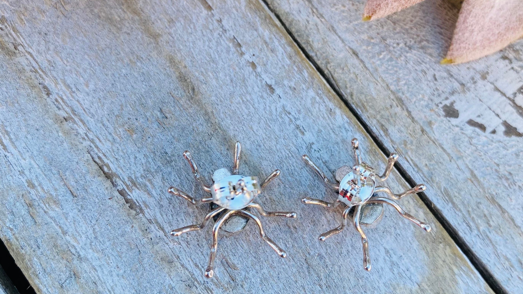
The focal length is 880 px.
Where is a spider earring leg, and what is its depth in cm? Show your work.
Pixel: (216, 242)
Edges: (206, 276), (223, 208)
Size in the image = √((223 − 206)² + (276 − 208)²) = 70 px
Actual size ≈ 1.2 cm
Depth = focal length × actual size / size in the image = 880 × 1.2 / 70 = 15.1 cm
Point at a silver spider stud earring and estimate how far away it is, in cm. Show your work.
Pixel: (229, 204)
Edges: (185, 156), (285, 256)
Size in the image = √((285 − 185)² + (256 − 156)²) = 141 px
Actual size ≈ 2.4 cm
Depth = focal length × actual size / size in the image = 880 × 2.4 / 141 = 15.0 cm
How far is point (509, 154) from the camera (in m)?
0.165
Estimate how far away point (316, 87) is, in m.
0.166
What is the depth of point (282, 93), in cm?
16.5
